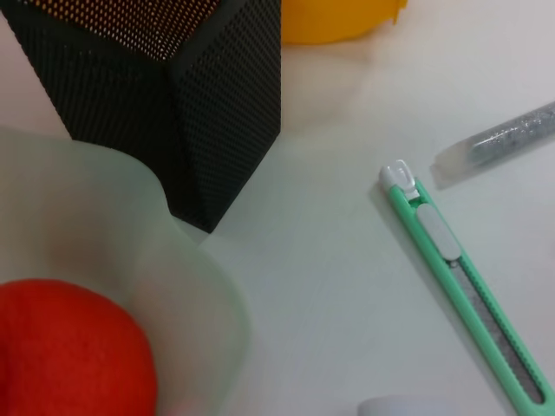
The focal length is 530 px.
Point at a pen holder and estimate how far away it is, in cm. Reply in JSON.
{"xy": [173, 113], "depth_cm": 17.8}
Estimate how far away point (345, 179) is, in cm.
26.9
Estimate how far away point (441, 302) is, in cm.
23.6
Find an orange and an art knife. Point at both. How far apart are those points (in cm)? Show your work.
Orange: pixel (70, 346), depth ≈ 17.6 cm
Art knife: pixel (460, 286), depth ≈ 23.3 cm
Gap across the image ≈ 15.0 cm
Depth gap = 23.3 - 17.6 = 5.7 cm
Total distance = √(gap across the image² + depth gap²) = √(15.0² + 5.7²) = 16.0 cm
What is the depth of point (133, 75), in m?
0.170
